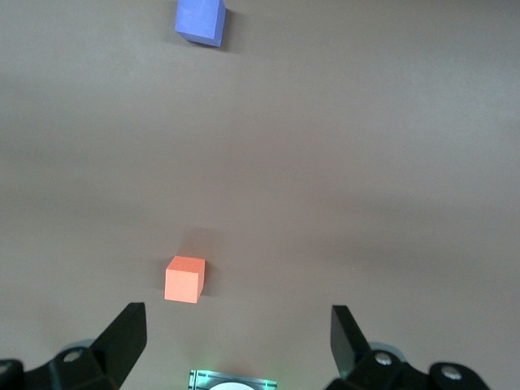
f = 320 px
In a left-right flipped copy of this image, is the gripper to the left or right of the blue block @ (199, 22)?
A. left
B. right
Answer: A
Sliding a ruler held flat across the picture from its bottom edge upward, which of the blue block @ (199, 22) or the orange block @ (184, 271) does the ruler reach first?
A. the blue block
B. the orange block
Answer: B
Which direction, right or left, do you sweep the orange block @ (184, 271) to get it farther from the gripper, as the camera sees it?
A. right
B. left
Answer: B
